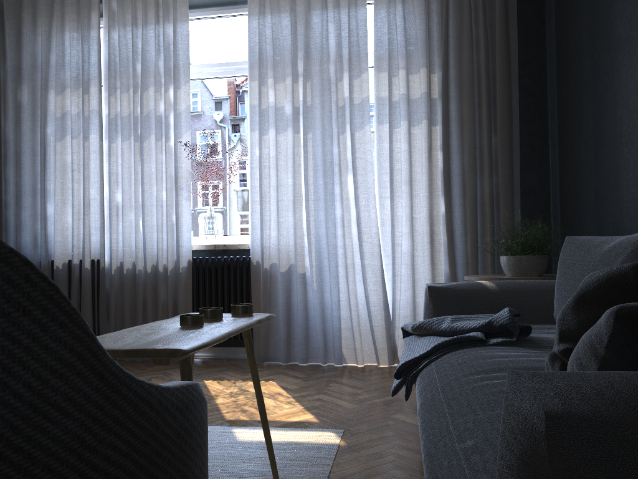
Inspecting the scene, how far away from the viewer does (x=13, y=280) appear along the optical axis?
0.46 m

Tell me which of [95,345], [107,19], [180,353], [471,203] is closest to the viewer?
[95,345]

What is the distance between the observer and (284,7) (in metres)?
3.87

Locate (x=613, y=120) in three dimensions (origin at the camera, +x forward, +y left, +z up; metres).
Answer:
(2.63, -1.40, 0.61)

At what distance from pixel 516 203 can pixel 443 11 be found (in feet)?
4.50

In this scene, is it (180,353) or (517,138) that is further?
(517,138)

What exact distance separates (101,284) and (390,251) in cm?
211

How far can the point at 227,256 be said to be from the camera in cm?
409

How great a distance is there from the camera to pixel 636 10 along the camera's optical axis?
235 centimetres

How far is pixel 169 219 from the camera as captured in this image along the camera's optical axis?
392cm

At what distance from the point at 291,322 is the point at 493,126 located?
74.3 inches

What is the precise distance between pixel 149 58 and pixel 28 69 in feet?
3.14

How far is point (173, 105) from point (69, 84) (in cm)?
89

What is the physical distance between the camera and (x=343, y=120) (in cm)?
373

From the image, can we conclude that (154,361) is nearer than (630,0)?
Yes

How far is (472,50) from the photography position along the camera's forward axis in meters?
3.62

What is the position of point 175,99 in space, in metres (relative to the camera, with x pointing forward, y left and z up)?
(3.94, 1.02, 1.06)

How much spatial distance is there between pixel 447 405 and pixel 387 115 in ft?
8.99

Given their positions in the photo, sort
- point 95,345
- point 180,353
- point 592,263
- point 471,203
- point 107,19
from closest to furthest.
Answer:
point 95,345 → point 180,353 → point 592,263 → point 471,203 → point 107,19

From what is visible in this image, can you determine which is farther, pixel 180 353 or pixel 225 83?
pixel 225 83

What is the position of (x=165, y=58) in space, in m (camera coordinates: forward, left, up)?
(3.95, 1.10, 1.35)

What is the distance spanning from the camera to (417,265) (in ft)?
12.0

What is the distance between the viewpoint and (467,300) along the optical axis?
2493 mm
